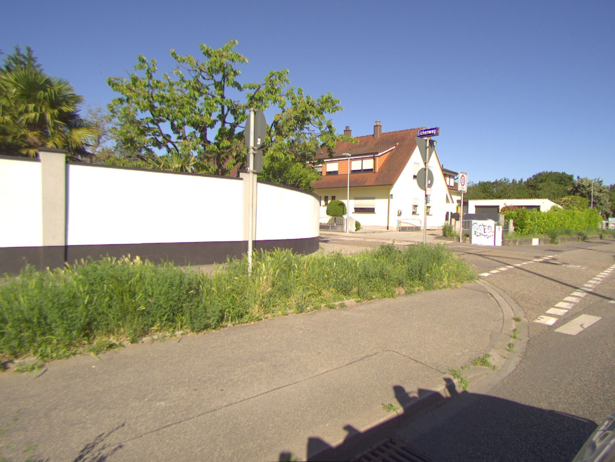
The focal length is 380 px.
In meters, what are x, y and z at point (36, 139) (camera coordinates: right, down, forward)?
(-7.41, -2.40, 10.56)

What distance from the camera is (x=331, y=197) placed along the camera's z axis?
3058cm

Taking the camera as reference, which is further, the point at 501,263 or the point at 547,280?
the point at 501,263

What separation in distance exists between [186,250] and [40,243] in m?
2.62

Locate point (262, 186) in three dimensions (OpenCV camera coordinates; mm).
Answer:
(-1122, -1091, 9651)

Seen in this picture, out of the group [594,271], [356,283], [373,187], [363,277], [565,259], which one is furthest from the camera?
[373,187]

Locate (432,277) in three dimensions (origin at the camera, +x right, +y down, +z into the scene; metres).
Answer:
(2.54, 0.90, 7.66)

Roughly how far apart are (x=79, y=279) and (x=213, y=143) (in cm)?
720

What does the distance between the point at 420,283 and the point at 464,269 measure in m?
2.30

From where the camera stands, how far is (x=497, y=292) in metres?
7.51

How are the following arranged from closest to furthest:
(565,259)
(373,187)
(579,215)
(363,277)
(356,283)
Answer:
1. (363,277)
2. (356,283)
3. (565,259)
4. (373,187)
5. (579,215)

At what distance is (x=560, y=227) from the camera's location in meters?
27.4

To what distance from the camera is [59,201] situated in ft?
22.5

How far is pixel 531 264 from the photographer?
11.6m

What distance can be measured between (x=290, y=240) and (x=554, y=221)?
2377 centimetres

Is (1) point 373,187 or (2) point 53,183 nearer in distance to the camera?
(2) point 53,183

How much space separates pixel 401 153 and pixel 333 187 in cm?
585

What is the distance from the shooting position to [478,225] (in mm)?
18397

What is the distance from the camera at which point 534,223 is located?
2224cm

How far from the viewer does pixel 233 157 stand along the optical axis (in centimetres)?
1282

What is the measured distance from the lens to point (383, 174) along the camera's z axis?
26751 mm

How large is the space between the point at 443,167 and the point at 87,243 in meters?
32.7

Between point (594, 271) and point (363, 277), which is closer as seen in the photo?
point (363, 277)
